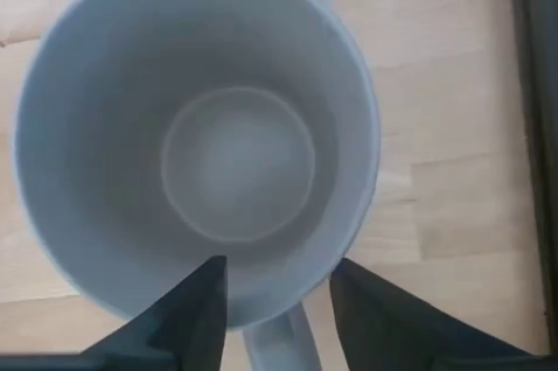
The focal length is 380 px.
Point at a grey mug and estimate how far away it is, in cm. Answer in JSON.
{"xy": [200, 165], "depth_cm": 16.2}
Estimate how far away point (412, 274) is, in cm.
17.8
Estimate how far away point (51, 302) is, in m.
0.210
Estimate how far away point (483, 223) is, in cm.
17.1
